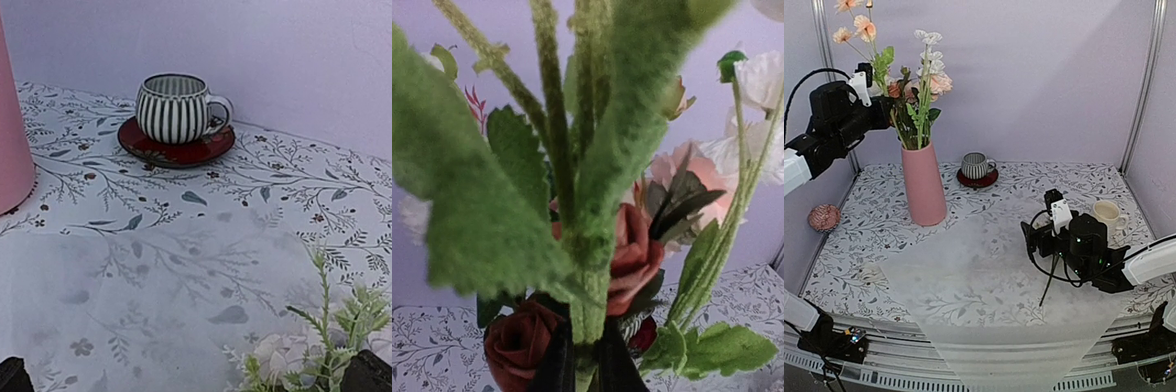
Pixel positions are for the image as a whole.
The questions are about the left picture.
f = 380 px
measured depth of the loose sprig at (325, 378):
15.2 cm
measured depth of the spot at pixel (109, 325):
28.2 cm
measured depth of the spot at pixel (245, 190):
44.1 cm
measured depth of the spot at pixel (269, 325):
29.1 cm
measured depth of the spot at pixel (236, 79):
54.5 cm
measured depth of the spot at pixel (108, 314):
28.9 cm
